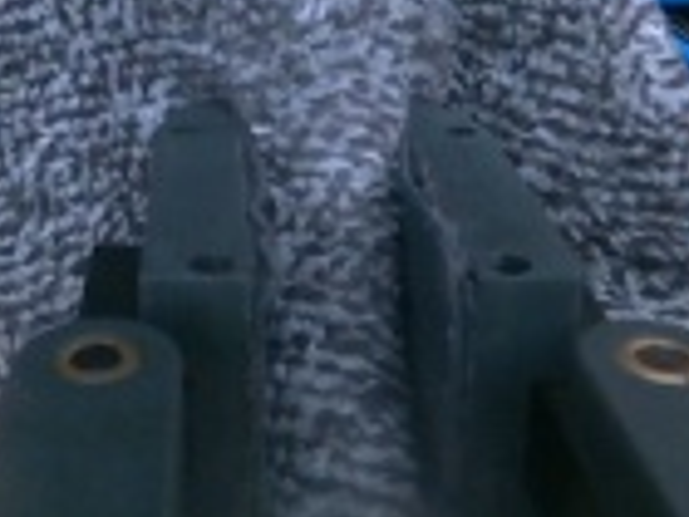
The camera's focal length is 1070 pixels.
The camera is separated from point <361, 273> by 9.5 centimetres.
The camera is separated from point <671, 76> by 11.1 centimetres.
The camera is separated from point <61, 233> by 9.4 centimetres.
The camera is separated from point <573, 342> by 7.6 centimetres.
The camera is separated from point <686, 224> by 11.0 centimetres.
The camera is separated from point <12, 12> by 9.7 centimetres.
